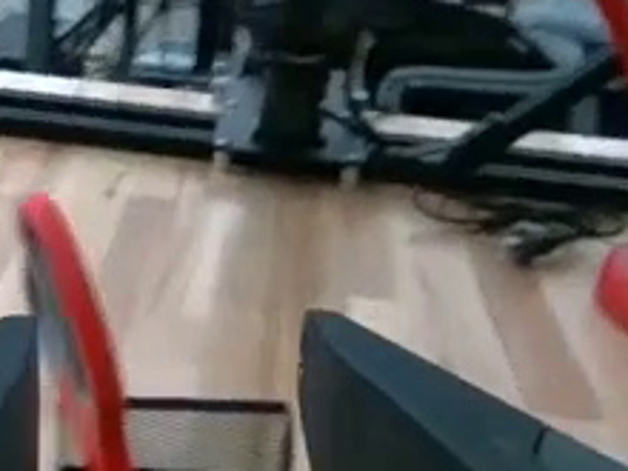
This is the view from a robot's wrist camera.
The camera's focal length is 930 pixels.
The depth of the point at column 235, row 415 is 17 inches.
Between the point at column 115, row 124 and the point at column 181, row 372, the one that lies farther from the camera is the point at column 115, row 124.
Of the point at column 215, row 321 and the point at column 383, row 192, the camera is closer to the point at column 215, row 321.
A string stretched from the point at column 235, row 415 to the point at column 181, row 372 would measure 4 inches.
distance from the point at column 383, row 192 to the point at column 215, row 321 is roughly 10 inches
